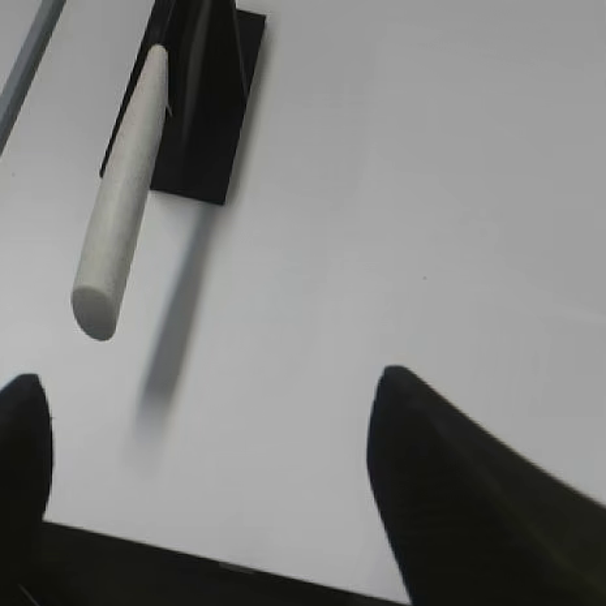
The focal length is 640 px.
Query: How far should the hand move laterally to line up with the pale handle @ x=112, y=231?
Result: Best guess: 3.7 cm to the left.
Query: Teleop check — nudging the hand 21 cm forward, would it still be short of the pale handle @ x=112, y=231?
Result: no
